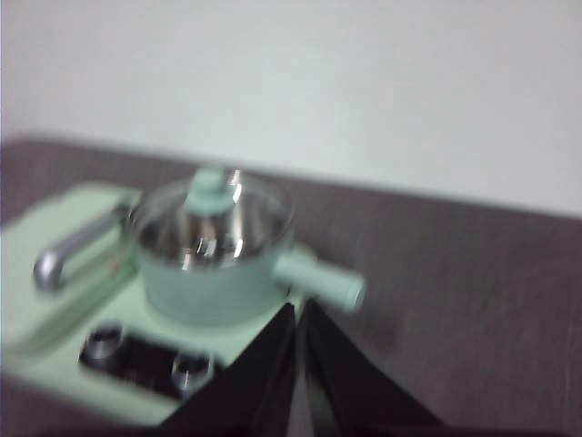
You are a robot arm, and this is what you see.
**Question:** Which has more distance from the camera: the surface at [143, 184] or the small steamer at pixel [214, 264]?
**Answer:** surface at [143, 184]

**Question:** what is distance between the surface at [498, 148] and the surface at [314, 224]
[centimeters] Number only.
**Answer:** 33.9

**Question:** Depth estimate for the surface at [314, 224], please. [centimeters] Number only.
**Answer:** 66.8

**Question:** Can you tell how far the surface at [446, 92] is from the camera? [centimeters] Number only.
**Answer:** 67.9

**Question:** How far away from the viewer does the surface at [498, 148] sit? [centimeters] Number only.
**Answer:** 69.6

